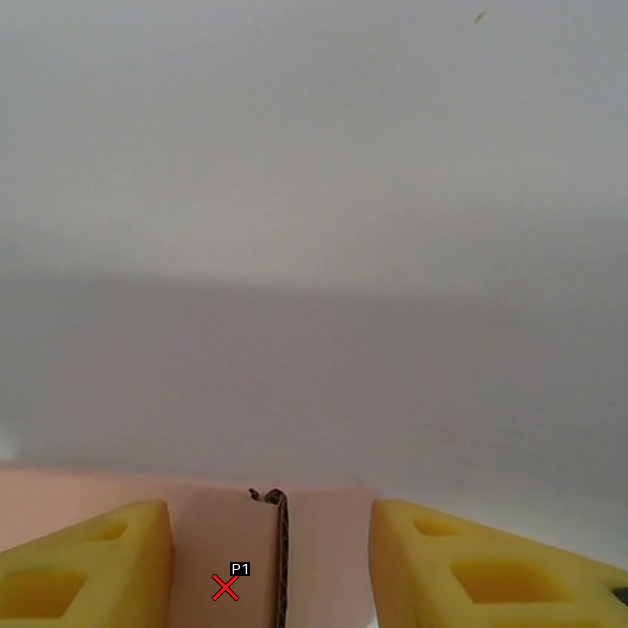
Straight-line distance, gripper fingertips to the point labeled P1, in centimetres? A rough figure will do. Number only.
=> 1
